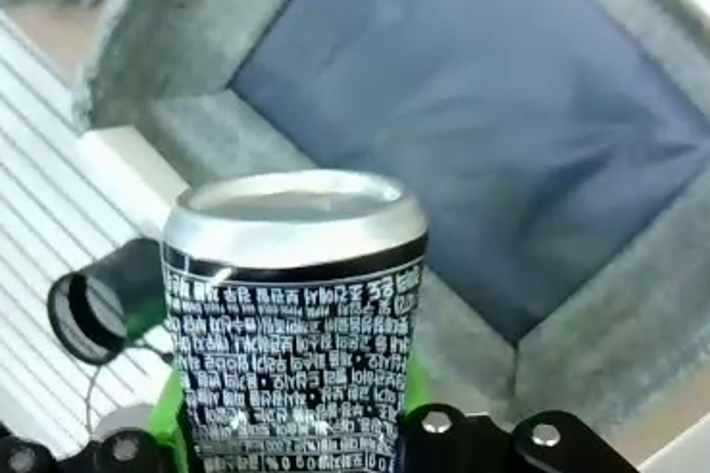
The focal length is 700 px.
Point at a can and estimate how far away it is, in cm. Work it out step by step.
Pixel: (293, 270)
Opposite edges: (181, 375), (405, 375)
Apparent size = 405 - 181 = 224 px
Physical size: about 3.8 cm
Distance = focal length * physical size / apparent size = 700 * 3.8 / 224 = 11.9 cm
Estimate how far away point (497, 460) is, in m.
0.10
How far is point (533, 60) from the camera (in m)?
0.32
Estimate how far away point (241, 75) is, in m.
0.38
